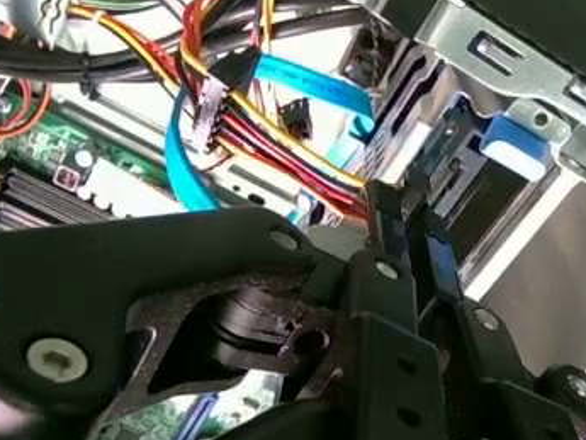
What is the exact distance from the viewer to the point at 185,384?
110mm

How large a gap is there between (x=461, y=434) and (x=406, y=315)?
21 millimetres

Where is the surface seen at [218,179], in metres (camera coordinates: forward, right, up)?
(0.347, -0.037, 0.020)

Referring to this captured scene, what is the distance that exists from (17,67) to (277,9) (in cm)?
9.9

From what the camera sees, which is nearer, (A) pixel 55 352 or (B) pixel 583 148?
(A) pixel 55 352

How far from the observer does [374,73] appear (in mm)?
270

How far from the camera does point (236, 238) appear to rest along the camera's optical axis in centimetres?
10.8

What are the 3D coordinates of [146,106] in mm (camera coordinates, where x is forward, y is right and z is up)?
(335, -69, 54)

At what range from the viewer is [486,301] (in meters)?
0.321

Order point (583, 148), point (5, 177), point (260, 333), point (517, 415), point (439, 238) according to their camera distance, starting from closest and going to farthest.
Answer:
point (517, 415) → point (260, 333) → point (439, 238) → point (583, 148) → point (5, 177)

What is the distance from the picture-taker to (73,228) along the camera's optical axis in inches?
3.64

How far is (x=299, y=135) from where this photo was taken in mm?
309

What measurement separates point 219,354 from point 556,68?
0.315 ft

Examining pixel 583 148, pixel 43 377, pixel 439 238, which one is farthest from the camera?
pixel 583 148

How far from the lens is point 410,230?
0.503 ft

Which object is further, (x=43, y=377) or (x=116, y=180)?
(x=116, y=180)

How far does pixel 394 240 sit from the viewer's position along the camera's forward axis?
0.140 meters

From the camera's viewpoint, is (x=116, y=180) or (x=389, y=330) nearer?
(x=389, y=330)

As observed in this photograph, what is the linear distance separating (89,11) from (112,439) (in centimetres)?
27.7

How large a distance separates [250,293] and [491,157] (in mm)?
93

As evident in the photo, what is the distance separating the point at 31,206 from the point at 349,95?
20.2 centimetres

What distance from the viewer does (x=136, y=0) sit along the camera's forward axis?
0.298 meters

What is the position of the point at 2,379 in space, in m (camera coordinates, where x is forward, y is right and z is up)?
(0.066, -0.028, -0.016)
